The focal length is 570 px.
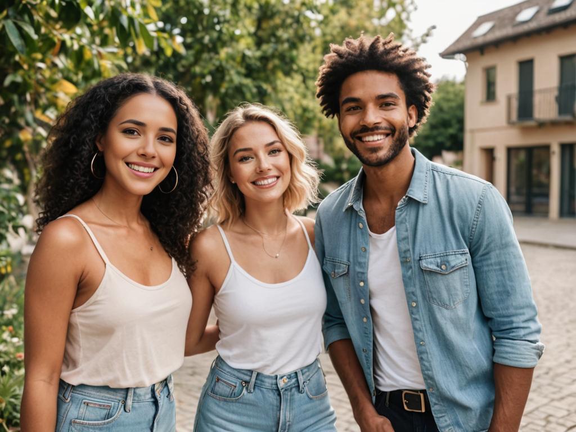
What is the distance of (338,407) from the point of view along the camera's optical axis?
17.6 ft

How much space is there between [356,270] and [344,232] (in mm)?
222

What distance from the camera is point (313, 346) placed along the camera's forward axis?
9.34 feet

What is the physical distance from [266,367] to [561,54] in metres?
23.2

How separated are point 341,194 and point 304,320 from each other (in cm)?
66

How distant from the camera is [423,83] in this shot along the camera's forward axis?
9.07 ft

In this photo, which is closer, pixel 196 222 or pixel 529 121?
pixel 196 222

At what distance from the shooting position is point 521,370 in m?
2.35

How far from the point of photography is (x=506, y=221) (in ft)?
7.75

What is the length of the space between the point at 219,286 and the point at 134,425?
762 millimetres

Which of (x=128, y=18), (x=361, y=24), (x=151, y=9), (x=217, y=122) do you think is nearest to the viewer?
(x=128, y=18)

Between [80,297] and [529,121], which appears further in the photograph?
[529,121]

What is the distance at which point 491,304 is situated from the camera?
239cm

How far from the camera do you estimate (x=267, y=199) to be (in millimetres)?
2951

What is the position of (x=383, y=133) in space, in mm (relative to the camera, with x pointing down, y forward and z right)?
(-376, 2584, 432)

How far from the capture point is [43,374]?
2.10m

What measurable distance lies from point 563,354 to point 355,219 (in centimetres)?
524

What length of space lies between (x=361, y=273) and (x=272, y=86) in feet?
23.1

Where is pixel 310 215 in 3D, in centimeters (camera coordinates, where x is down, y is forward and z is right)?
(-3, 2025, 79)

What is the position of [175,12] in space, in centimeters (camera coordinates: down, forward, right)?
(-293, 820, -161)

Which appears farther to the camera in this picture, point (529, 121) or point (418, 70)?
point (529, 121)

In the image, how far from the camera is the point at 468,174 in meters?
2.62

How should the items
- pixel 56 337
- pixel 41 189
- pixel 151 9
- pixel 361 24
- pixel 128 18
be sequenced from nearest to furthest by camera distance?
pixel 56 337
pixel 41 189
pixel 128 18
pixel 151 9
pixel 361 24
